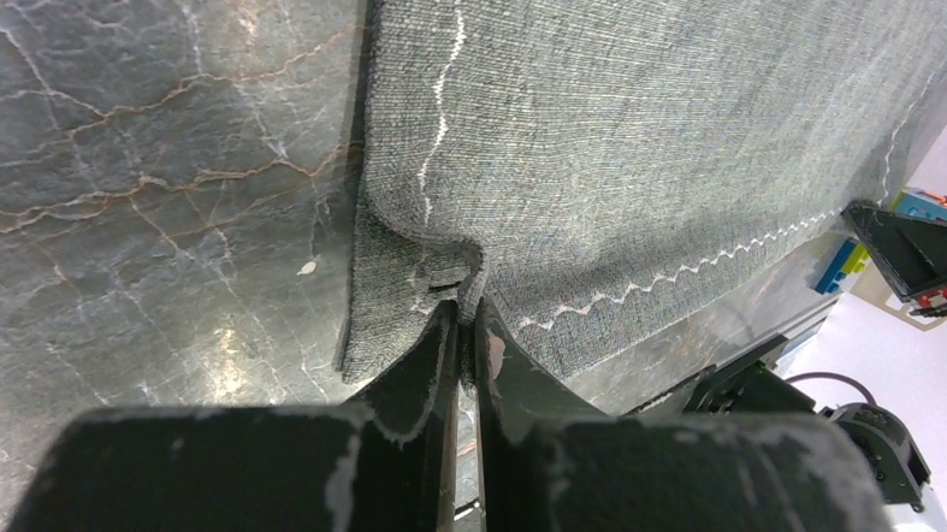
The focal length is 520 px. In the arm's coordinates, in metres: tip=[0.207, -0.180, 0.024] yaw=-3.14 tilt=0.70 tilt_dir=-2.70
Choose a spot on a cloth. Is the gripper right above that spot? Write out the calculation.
Cloth: at (639, 111)
Going straight down, the gripper lands at: (431, 279)
Error right in the image ≈ 0.089 m
Error up in the image ≈ 0.034 m
Image right, in the arm's axes = (cos(yaw), sin(yaw)) = (cos(-3.14), sin(-3.14)) = (-1.000, -0.002)
Image up, in the arm's axes = (-sin(yaw), cos(yaw)) = (0.002, -1.000)
Move = error right · image right + error up · image up = 0.089 · (-1.000, -0.002) + 0.034 · (0.002, -1.000) = (-0.089, -0.034) m
Goal = tip + move = (0.207, -0.180) + (-0.089, -0.034) = (0.118, -0.214) m
Length of the move = √((-0.089)² + (-0.034)²) = 0.095 m
Lined up (within 0.02 m)? 0.095 ≥ 0.02, so no
